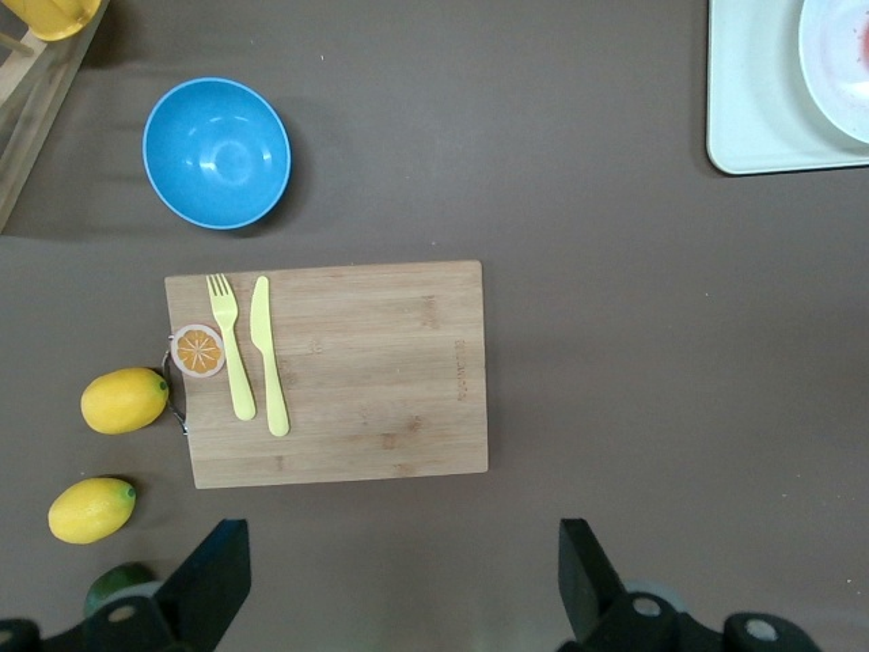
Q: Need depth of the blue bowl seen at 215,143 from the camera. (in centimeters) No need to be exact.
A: About 52 centimeters from the camera.
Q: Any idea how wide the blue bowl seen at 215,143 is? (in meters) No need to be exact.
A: 0.13 meters wide.
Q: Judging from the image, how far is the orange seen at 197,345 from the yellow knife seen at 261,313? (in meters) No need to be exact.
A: Just about 0.08 meters.
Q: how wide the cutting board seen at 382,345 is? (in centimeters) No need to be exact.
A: I'd say 32 centimeters.
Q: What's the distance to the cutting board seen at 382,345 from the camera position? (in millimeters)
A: About 567 millimeters from the camera.
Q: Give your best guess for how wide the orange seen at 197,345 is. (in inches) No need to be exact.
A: Probably around 2 inches.
